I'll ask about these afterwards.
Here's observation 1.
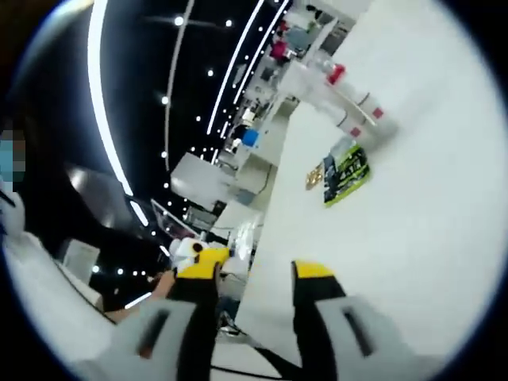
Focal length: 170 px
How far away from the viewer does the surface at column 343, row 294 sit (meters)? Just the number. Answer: 0.061
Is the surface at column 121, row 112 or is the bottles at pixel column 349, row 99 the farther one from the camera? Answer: surface at column 121, row 112
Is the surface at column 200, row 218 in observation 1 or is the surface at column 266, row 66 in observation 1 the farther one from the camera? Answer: surface at column 200, row 218 in observation 1
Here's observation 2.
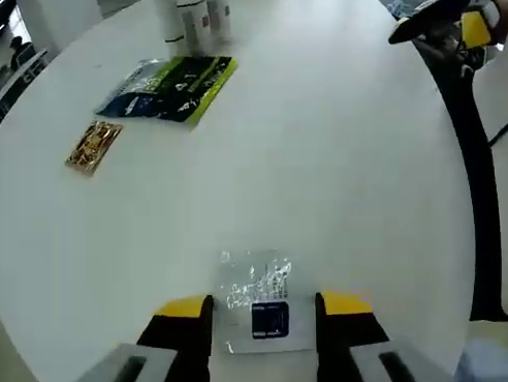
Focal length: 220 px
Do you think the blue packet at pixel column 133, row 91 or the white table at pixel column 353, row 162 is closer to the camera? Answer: white table
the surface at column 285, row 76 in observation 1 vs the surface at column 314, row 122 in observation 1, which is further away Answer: surface at column 314, row 122 in observation 1
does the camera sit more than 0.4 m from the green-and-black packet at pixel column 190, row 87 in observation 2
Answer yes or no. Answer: no
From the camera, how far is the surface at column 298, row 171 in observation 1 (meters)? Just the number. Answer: 0.507
